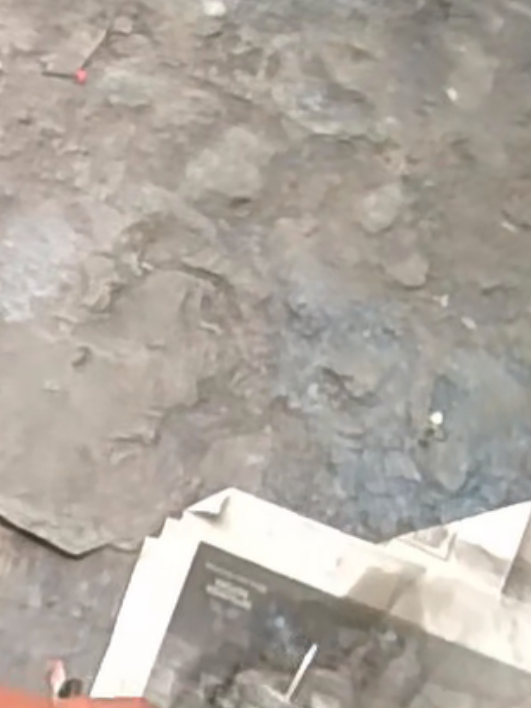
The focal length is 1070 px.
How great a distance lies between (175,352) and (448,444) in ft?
0.449

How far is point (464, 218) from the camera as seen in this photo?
22.05 inches

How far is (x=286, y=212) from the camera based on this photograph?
0.556 metres

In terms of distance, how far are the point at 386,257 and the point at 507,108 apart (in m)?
0.118

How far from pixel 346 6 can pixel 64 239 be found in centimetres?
21.7

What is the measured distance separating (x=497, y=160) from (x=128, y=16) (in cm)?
22.2

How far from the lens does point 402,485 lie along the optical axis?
0.511 m

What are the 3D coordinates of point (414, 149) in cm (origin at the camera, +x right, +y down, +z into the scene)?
(8.0, -11.0, 56.9)

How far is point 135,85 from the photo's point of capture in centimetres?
56.8

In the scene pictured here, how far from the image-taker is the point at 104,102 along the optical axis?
0.564 metres

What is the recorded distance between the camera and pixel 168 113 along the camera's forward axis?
565 mm

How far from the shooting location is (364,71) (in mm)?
584

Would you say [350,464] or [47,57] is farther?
[47,57]

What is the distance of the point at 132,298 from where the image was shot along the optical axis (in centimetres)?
53.0

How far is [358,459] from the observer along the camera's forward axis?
513 millimetres

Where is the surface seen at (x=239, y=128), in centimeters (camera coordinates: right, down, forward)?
(-1.4, -12.1, 56.6)

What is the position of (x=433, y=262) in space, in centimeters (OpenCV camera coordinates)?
(8.6, -4.8, 54.9)

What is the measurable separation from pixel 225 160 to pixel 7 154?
0.381ft

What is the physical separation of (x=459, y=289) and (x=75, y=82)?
0.768 ft
